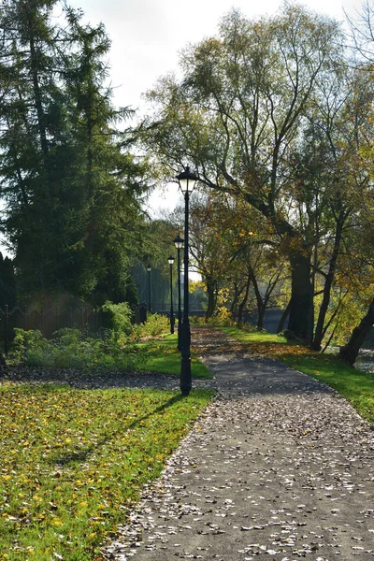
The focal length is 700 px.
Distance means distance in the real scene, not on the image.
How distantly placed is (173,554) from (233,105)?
3224 cm

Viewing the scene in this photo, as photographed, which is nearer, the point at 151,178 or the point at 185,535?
the point at 185,535

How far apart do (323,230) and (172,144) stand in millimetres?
9520

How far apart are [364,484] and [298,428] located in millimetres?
3984

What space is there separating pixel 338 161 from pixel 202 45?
1093cm

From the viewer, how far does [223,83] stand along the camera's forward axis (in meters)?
35.2

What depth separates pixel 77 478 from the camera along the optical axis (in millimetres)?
8805

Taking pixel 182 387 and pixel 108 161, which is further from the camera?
pixel 108 161

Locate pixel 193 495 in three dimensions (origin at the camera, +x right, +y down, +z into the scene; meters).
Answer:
(0.07, 2.55, 8.37)

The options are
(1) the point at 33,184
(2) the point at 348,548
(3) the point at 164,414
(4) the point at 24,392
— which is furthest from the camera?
(1) the point at 33,184

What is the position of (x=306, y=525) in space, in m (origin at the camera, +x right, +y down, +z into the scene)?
(1.22, 2.51, 7.21)

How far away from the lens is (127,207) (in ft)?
123

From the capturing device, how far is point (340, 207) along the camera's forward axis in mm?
31078

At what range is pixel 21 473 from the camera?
350 inches

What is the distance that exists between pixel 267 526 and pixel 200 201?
5517 centimetres

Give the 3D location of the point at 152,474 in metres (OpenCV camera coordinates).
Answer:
(-0.45, 2.53, 9.18)

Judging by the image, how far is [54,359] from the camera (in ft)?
74.4

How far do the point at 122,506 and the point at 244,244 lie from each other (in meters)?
26.6

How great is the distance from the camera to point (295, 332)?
122 ft

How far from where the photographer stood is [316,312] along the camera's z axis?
58062 mm

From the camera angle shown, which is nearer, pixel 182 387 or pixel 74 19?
pixel 182 387

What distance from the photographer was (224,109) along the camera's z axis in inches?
1398

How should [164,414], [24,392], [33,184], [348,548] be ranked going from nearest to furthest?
1. [348,548]
2. [164,414]
3. [24,392]
4. [33,184]
